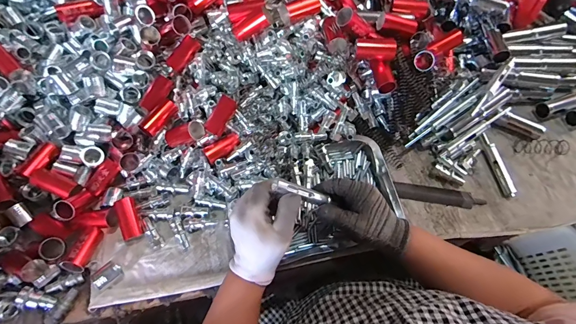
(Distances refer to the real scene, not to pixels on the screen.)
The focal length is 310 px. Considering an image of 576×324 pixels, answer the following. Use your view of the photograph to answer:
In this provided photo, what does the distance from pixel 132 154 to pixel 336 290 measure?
0.365m

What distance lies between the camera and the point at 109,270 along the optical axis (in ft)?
1.474

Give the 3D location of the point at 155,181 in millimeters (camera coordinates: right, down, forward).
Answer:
(-220, 32, 521)

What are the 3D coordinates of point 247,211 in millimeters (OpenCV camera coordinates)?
(-49, 60, 382)

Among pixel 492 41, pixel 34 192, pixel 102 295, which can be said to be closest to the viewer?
pixel 102 295

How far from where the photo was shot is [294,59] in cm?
50.4

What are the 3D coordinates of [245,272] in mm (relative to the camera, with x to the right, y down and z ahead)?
(-53, 139, 393)

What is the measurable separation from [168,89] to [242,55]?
0.477 feet

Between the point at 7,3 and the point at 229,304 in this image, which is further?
the point at 7,3

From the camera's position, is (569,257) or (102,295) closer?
(102,295)

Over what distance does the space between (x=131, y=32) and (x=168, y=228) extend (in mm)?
341

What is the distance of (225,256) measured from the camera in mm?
483

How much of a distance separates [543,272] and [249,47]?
1.010 m

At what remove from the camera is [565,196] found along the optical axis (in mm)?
506

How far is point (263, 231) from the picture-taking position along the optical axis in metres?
0.379

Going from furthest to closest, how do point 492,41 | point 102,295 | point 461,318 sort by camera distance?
point 492,41, point 102,295, point 461,318

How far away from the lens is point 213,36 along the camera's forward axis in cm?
54.3

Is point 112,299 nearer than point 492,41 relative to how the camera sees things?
Yes

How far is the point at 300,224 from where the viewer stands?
49.2 cm

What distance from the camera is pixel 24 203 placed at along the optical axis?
49.8 centimetres

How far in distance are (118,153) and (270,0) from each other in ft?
1.161

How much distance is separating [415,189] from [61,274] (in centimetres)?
56.3

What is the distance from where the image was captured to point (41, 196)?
50.9 centimetres
